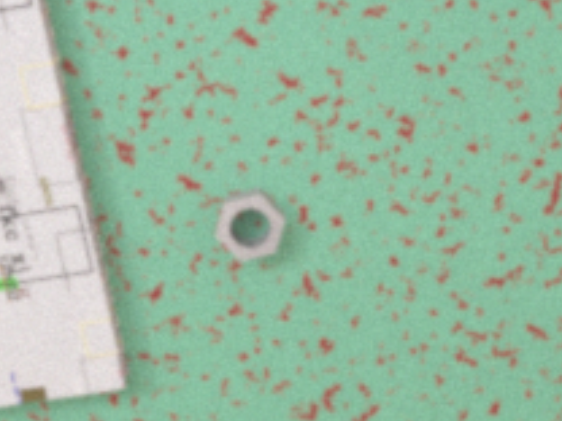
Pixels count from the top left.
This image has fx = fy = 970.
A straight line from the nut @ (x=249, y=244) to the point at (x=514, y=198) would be 85 millimetres long.
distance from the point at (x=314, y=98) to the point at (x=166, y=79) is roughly 45 millimetres
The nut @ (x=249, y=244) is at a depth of 305 millimetres.
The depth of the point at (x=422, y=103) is 302 millimetres.
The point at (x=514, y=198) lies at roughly 310 millimetres from the camera.
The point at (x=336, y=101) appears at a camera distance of 301 millimetres.
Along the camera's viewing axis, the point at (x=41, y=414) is 325 millimetres out.
